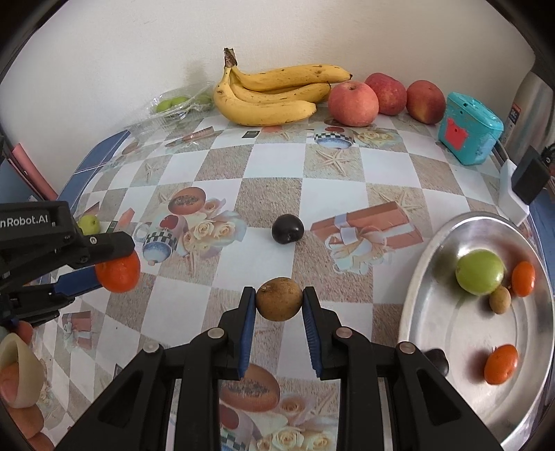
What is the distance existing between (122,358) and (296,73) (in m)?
0.431

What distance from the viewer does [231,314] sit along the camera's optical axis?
0.087 m

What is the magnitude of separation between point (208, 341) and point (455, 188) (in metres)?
0.283

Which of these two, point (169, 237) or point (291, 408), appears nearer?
point (291, 408)

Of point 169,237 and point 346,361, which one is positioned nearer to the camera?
point 346,361

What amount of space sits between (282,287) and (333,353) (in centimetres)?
5.2

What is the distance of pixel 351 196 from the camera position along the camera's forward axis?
19.6 centimetres

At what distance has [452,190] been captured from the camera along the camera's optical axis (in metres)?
0.181

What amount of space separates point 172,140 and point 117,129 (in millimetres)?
356

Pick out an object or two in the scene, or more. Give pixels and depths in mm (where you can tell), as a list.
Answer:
- brown fruit (278, 299): 109 mm
- desk (271, 194): 212 mm
- tray (451, 333)

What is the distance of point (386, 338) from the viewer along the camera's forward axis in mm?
131

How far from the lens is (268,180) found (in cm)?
22.1

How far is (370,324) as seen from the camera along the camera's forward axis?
139mm

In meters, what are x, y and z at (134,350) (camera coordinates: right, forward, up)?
(-0.137, 0.150, -0.108)

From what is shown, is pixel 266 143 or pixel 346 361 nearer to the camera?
pixel 346 361

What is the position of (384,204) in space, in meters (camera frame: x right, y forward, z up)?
(0.105, 0.186, 0.033)

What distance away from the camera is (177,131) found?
34.0cm

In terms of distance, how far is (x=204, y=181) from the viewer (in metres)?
0.240
